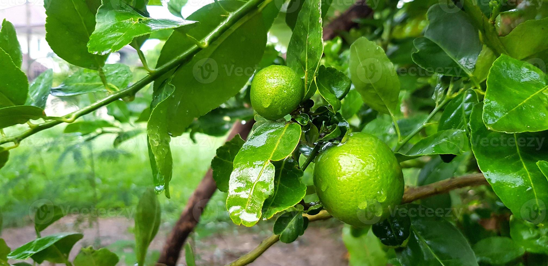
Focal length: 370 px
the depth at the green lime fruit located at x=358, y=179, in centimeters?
~19.1 centimeters
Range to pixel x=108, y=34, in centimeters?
~17.7 centimeters
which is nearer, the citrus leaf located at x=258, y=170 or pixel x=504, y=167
The citrus leaf located at x=258, y=170
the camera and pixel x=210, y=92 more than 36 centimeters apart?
No
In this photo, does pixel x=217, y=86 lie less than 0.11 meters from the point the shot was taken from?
No
